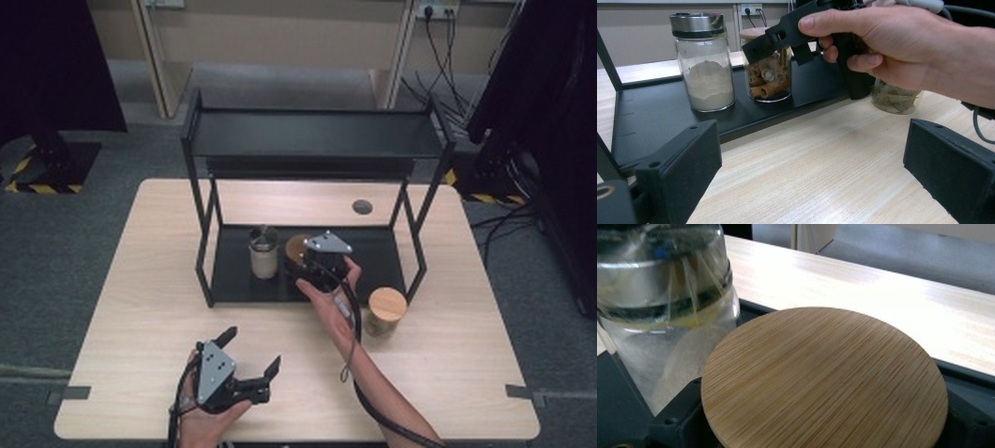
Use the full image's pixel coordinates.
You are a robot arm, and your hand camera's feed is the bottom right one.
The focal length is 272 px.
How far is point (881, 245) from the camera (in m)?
1.889
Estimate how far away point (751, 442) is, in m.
0.062
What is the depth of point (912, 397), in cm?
7.2
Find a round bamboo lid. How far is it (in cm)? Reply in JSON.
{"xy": [825, 393], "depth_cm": 7.2}
